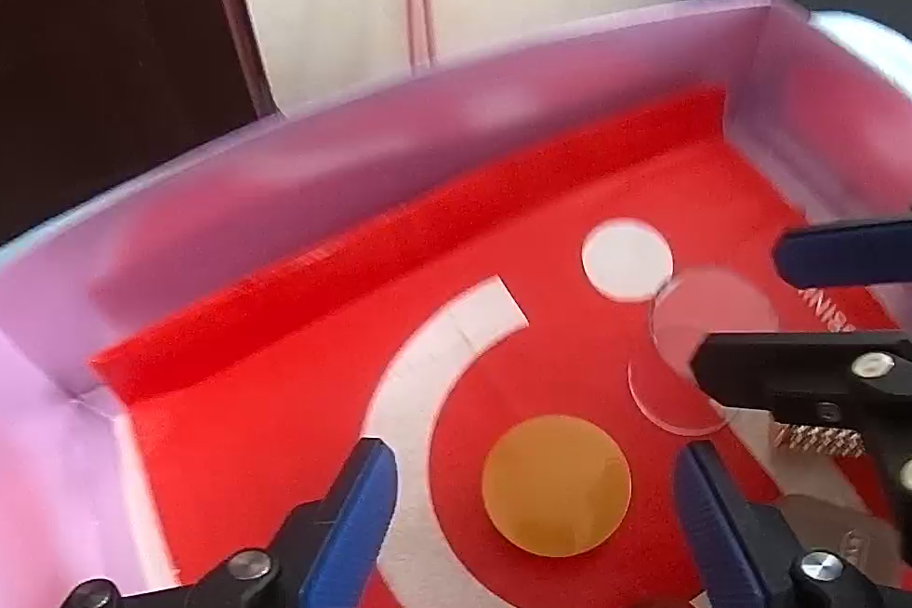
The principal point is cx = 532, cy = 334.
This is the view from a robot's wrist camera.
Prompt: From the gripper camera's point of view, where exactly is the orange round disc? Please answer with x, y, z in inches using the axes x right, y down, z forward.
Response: (0.2, 1.9, 5.3)

